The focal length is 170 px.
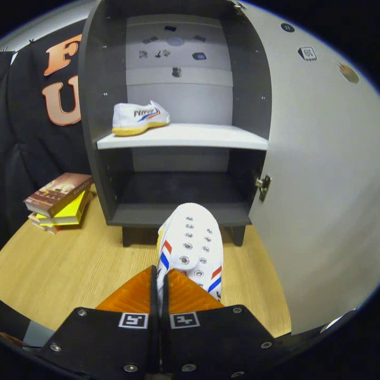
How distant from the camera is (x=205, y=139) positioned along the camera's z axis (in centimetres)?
28.8

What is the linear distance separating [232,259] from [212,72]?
62.9cm

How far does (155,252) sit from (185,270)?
30.0cm

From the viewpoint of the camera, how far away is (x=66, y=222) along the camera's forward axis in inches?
16.34

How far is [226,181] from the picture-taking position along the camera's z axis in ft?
1.78

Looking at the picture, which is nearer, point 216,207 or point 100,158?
point 100,158

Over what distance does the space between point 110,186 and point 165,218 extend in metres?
0.15

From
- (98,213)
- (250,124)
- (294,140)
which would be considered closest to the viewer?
(294,140)

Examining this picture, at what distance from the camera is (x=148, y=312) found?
0.228 feet

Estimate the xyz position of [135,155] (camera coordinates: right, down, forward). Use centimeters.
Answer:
(-18.0, -13.7, 54.5)

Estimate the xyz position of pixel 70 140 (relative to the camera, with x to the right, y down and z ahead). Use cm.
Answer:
(-55.0, -28.0, 64.4)

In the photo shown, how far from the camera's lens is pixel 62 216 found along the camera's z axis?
0.41m

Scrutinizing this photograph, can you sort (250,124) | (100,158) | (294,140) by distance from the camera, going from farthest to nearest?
(250,124), (100,158), (294,140)

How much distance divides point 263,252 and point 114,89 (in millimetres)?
631

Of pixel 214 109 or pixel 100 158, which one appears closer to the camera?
pixel 100 158

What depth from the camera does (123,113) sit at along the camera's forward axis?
0.28 m

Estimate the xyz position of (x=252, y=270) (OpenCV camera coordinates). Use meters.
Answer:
(0.164, 0.223, 0.365)

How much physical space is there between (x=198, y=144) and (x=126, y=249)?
0.34m

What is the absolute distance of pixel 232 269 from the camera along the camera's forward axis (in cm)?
37.0

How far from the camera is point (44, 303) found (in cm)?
19.9

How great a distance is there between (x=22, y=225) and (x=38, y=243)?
0.16 metres

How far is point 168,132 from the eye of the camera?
0.34 metres

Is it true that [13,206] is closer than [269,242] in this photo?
No
